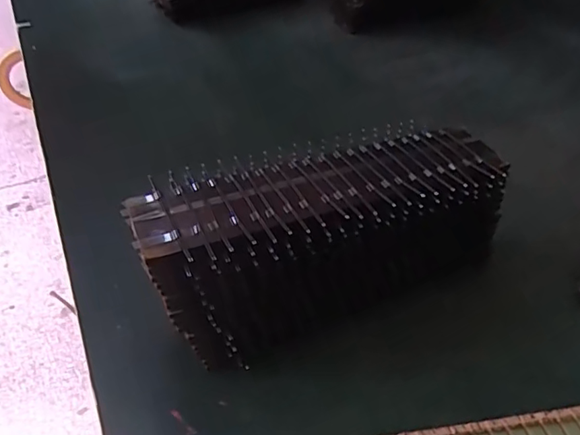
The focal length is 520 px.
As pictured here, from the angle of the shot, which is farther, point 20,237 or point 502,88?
point 20,237

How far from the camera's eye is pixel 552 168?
1.861 ft

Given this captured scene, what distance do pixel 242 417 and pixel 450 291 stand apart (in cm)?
18.1

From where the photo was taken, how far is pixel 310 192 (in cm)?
35.6

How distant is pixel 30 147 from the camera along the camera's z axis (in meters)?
1.838

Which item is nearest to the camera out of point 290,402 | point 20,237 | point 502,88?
point 290,402

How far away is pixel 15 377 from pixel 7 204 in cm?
62.2

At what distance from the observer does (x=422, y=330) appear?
38.1 centimetres

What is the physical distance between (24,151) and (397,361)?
176.7 cm

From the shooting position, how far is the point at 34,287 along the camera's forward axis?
1.440m

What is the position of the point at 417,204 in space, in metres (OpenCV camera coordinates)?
(0.086, -0.009, 0.350)

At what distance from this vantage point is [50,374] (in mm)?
1209

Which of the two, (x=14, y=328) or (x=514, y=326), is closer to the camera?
(x=514, y=326)

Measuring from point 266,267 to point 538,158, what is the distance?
0.399 meters

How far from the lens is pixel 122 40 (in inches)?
37.50

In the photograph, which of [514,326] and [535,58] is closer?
[514,326]

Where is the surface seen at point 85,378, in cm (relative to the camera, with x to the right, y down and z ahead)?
(-46.7, 36.8, 120.8)

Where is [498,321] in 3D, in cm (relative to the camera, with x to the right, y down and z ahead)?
(15.8, 7.9, 38.7)

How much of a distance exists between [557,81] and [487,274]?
1.447ft

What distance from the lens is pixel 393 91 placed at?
0.775 meters

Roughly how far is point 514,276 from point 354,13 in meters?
0.603

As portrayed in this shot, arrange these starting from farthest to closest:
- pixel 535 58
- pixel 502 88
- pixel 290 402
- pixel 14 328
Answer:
pixel 14 328 → pixel 535 58 → pixel 502 88 → pixel 290 402

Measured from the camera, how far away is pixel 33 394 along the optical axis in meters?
1.177
